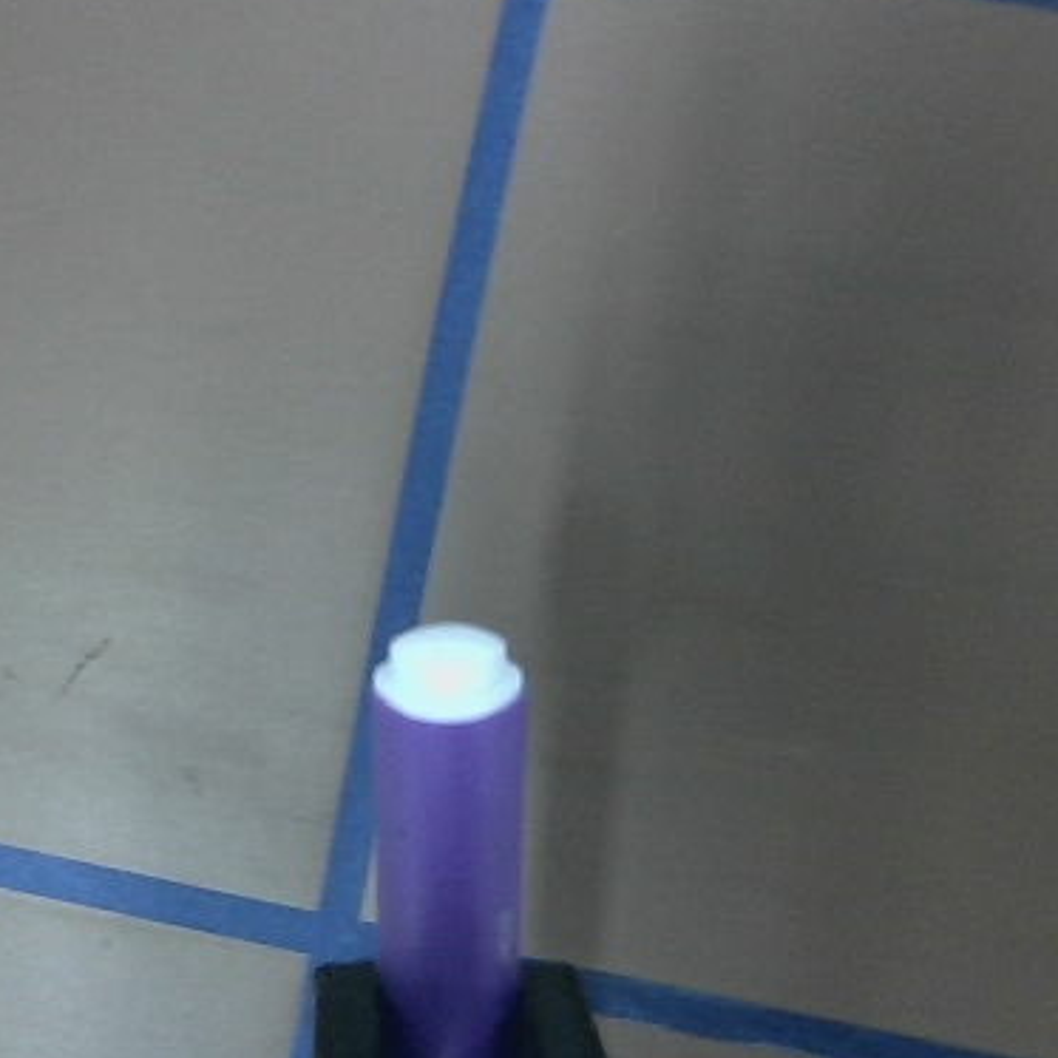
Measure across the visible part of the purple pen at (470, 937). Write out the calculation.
Physical span ≈ 1.5 cm
Edges: (381, 937), (520, 937)
Span in the image = 520 - 381 = 139 px
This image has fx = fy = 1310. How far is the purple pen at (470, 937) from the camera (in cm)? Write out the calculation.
Depth = focal length × physical span / span in the image = 1310 × 1.5 / 139 = 14.1 cm
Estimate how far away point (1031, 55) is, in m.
0.292
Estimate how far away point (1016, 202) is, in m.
0.293
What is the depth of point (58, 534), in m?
0.307
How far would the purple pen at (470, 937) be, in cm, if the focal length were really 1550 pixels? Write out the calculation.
Depth = focal length × physical span / span in the image = 1550 × 1.5 / 139 = 16.7 cm
